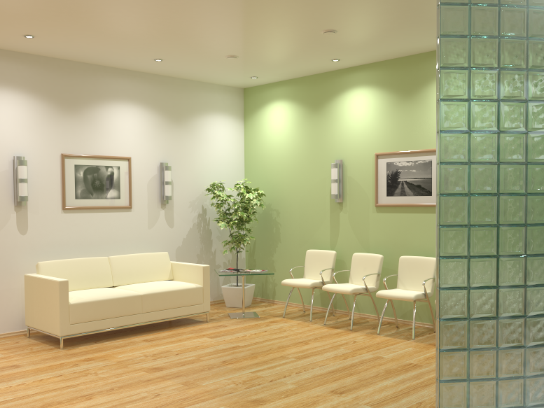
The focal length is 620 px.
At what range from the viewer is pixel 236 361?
603 centimetres

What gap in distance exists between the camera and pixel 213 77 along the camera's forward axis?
8982mm

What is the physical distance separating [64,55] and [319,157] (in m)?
3.61

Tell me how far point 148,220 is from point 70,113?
70.3 inches

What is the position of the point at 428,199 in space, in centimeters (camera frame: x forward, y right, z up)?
(757, 190, 5)

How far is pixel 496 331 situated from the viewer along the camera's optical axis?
4.00 metres

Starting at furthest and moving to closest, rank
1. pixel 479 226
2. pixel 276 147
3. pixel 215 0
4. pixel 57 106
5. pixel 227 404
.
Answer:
pixel 276 147 > pixel 57 106 > pixel 215 0 > pixel 227 404 > pixel 479 226

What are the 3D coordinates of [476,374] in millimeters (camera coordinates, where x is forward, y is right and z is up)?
(3994, 1321, -1100)

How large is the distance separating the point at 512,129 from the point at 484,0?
831 mm

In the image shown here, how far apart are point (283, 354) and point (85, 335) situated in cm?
251

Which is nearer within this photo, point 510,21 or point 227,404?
point 510,21

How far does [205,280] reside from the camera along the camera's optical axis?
7.98 meters

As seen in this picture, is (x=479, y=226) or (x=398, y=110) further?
(x=398, y=110)

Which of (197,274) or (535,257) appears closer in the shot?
(535,257)

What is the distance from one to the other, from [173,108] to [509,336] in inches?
242

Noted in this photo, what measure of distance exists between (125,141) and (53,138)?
1023mm

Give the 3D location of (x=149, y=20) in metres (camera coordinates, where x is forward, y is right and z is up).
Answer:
(6.15, -1.20, 1.80)

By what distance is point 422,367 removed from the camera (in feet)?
18.9

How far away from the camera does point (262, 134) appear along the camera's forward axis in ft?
31.5

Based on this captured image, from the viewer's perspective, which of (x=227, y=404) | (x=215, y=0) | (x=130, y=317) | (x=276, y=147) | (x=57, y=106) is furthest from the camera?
(x=276, y=147)

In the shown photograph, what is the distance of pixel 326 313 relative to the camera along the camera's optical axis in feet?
25.6

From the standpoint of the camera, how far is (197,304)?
311 inches

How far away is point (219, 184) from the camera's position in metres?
9.10
